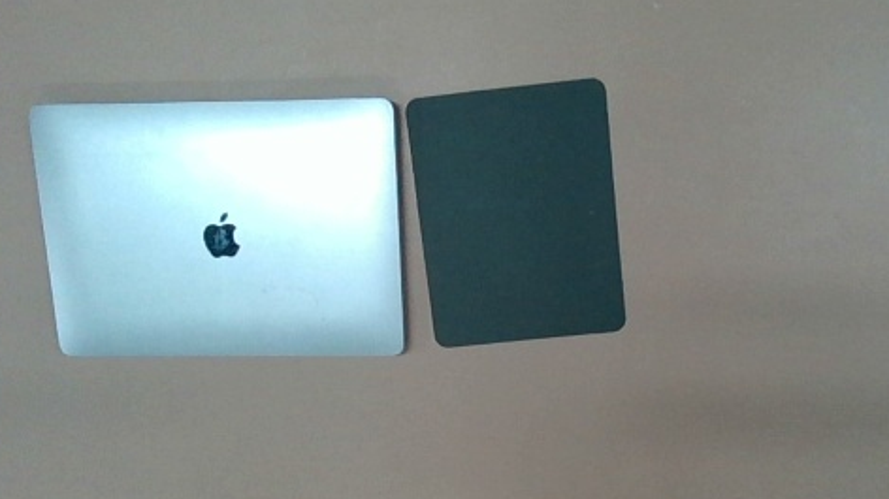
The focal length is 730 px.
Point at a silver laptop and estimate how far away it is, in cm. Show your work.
Position in the image: (215, 228)
Endpoints: (46, 233), (398, 226)
Size in pixels = √((398 - 46)² + (233 - 226)²) = 352 px
Real size ≈ 30.5 cm
Distance from the camera = focal length · real size / size in pixels = 730 · 30.5 / 352 = 63.3 cm
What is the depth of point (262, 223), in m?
0.61
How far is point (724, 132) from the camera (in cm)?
59.5
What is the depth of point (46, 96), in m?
0.60
